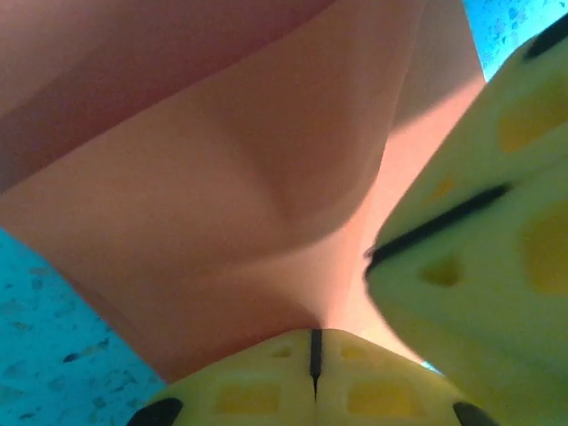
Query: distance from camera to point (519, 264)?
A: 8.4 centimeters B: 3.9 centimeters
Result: B
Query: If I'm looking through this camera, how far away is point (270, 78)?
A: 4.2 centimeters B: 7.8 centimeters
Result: B
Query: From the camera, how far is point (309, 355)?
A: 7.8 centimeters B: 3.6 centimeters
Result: A
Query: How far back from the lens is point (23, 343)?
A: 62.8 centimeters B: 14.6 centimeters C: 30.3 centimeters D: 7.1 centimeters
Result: D
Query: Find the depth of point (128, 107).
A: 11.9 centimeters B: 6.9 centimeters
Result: B
